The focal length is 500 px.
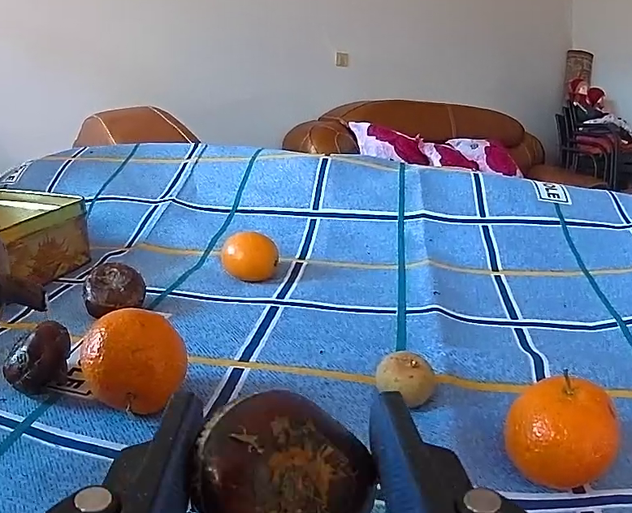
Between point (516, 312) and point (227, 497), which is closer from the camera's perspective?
point (227, 497)

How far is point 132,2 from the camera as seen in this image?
2.250 meters

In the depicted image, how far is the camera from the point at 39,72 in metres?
2.138

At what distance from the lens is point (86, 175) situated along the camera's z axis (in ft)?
1.697

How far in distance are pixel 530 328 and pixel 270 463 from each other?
245 mm

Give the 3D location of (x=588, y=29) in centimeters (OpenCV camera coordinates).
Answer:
(248.3, -205.4, 368.6)

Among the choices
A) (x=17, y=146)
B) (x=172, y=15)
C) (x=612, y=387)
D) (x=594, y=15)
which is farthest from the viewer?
(x=594, y=15)

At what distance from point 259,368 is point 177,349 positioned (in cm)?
5.3

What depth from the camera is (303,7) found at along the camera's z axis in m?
2.710

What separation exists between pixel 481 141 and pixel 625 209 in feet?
8.998

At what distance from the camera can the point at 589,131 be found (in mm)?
3424

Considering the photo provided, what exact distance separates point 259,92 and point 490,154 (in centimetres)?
143.3

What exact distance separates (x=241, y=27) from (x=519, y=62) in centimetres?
236.0

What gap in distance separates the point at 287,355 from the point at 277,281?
0.353 feet

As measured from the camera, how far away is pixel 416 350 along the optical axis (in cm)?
25.9

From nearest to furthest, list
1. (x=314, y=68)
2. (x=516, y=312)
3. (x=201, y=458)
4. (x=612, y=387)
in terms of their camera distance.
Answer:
1. (x=201, y=458)
2. (x=612, y=387)
3. (x=516, y=312)
4. (x=314, y=68)

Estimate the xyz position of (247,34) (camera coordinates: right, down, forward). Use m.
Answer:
(-0.372, -1.260, 2.610)

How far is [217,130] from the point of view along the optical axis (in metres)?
2.706

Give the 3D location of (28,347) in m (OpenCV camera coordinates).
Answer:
(-0.130, 0.040, 0.196)

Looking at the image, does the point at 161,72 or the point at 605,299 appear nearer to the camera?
the point at 605,299

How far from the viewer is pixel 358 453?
10.3 cm

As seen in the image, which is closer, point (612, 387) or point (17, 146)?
point (612, 387)

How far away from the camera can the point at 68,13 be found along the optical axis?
2108 millimetres
